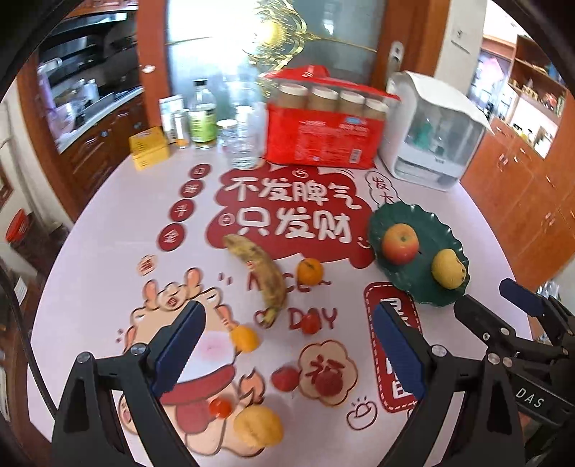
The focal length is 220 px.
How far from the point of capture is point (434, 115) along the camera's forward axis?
0.376 metres

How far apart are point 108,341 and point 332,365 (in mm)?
328

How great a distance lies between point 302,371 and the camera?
245mm

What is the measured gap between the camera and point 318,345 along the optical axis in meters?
0.269

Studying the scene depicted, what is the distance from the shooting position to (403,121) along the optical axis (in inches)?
16.43

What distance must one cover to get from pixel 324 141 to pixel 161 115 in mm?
488

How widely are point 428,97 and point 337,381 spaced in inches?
22.01

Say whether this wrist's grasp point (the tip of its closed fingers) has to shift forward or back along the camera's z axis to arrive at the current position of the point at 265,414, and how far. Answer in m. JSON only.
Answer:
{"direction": "forward", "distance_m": 0.042}

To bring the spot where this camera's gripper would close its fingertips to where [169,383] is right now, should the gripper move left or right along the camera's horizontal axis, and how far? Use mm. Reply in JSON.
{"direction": "left", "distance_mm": 46}

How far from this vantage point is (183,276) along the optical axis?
31.1 cm

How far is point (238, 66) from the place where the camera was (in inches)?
17.97

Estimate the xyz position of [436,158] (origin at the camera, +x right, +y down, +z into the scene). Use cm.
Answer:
(38.5, -21.8, 44.0)

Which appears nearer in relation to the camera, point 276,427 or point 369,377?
point 276,427

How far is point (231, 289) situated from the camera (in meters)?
0.308

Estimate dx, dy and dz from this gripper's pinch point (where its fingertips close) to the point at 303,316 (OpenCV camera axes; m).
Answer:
(0.023, 0.061, 0.148)

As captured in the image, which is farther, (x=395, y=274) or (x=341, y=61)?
(x=341, y=61)

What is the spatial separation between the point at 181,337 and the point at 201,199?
37.9cm

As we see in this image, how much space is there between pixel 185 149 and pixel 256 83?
0.275 m

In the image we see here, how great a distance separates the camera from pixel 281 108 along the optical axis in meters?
0.392

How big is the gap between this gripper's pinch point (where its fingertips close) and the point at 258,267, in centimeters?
17.4

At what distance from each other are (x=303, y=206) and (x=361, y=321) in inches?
9.45

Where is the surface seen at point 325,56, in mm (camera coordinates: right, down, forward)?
(107, -516, 439)

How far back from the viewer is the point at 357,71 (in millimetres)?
469

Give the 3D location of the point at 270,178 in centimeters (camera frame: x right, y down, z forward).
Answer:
(-3.6, -14.5, 47.6)

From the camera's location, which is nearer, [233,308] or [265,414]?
[265,414]

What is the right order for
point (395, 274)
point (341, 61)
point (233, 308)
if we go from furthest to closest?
point (341, 61), point (395, 274), point (233, 308)

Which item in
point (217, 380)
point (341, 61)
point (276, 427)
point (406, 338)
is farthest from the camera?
point (341, 61)
